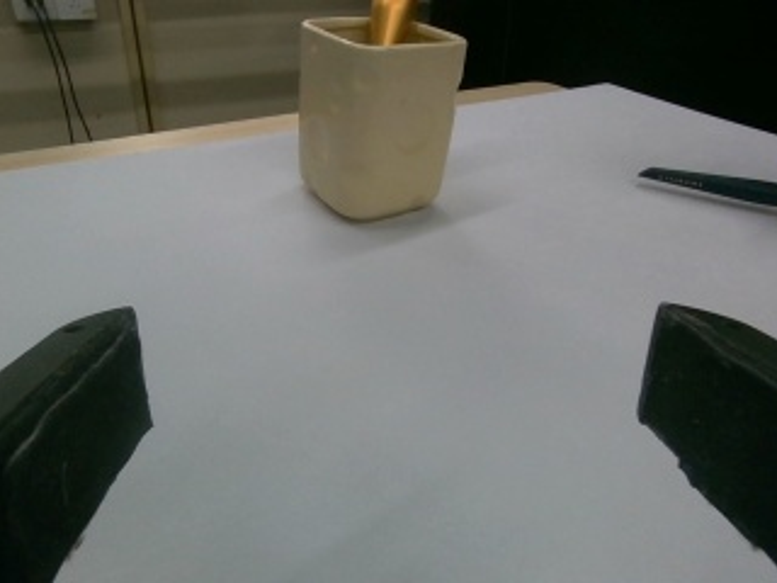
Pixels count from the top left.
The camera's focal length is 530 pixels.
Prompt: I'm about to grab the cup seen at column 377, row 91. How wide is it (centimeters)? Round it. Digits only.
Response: 10

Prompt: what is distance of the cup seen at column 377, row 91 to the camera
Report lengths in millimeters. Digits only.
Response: 289

